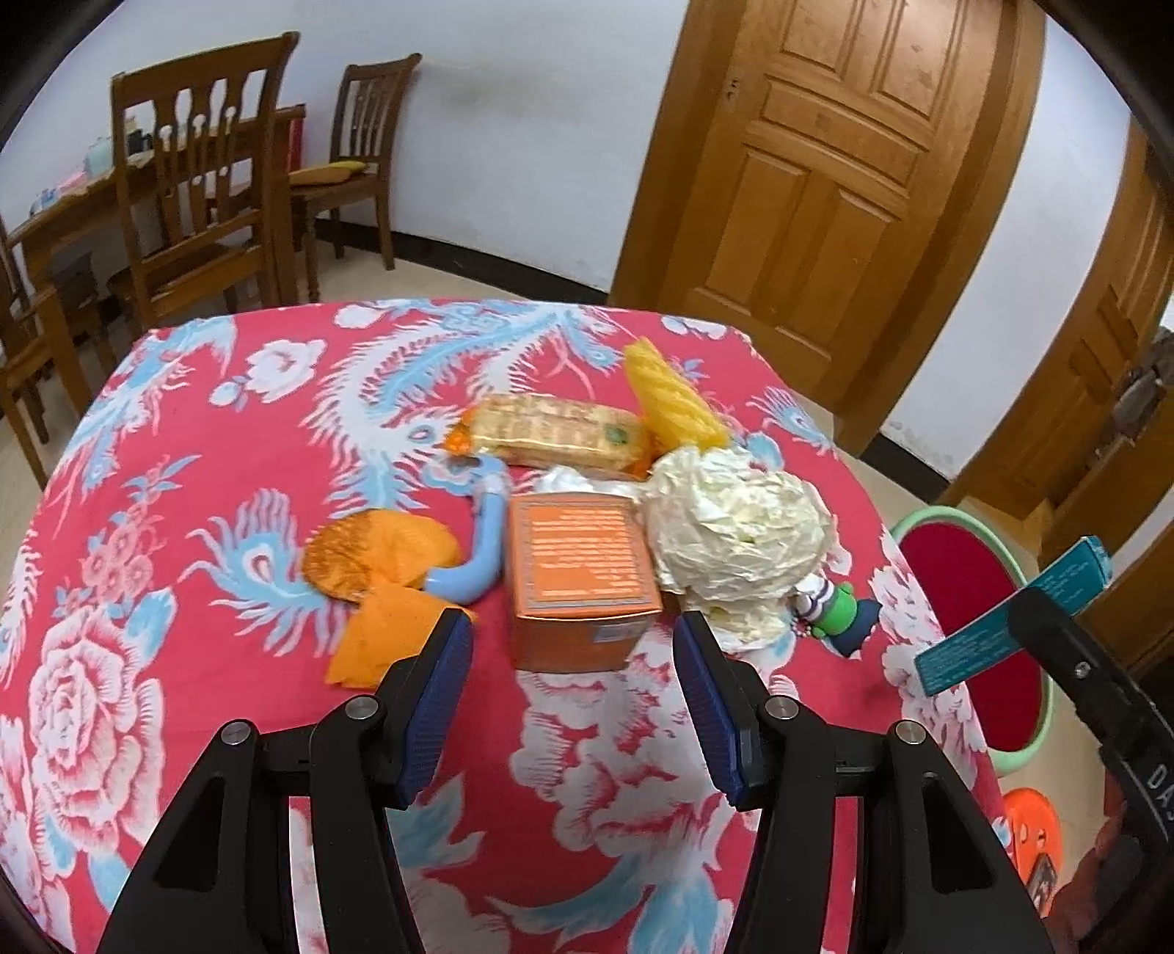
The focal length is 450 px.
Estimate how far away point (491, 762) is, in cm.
13.5
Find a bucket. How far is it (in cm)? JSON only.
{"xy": [963, 568], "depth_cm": 32.9}
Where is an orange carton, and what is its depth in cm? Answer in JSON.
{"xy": [585, 591], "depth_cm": 13.5}
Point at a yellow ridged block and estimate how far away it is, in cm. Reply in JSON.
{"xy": [679, 415], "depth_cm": 16.7}
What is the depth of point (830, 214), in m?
1.03
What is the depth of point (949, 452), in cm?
110.5
